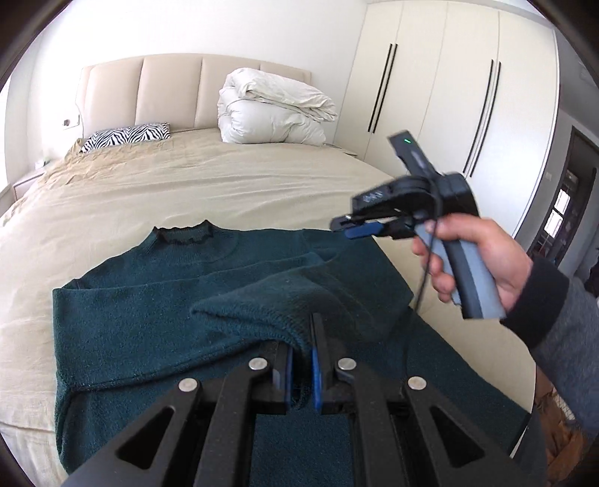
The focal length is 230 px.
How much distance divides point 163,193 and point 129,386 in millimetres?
456

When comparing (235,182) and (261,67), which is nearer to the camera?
(235,182)

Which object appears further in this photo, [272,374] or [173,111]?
[173,111]

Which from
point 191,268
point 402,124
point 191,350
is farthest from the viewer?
point 402,124

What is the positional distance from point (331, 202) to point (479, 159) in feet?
4.404

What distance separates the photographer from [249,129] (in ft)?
3.425

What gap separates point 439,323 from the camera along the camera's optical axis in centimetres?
29.0

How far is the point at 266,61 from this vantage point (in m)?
1.308

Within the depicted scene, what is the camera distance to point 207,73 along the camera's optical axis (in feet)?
3.766

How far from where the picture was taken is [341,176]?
0.819 meters

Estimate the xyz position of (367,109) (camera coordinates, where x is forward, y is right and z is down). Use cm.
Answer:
(172.6, 63.4, -135.3)

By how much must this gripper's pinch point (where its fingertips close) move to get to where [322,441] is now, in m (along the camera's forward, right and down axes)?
(0.018, 0.021, 0.124)

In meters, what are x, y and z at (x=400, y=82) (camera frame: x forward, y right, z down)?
(1.368, 0.848, -1.456)

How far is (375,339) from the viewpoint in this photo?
0.238 m

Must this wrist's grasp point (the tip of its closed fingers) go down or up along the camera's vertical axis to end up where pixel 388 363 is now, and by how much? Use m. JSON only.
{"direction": "down", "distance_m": 0.083}

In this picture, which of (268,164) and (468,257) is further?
(268,164)

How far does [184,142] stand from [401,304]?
1.239m

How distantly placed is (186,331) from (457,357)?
33.9cm

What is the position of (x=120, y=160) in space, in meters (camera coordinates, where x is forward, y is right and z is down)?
(0.690, -0.762, -0.412)

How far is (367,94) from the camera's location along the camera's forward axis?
1.668 m

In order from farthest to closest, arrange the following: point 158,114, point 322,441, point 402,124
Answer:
1. point 402,124
2. point 158,114
3. point 322,441

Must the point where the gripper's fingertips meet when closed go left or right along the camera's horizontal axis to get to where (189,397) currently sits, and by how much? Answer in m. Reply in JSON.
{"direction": "left", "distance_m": 0.034}

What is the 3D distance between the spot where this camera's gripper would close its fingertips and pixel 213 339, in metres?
0.127

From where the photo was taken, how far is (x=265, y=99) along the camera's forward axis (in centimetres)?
99.1

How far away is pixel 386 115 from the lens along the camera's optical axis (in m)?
1.598

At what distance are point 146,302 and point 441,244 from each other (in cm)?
32.2
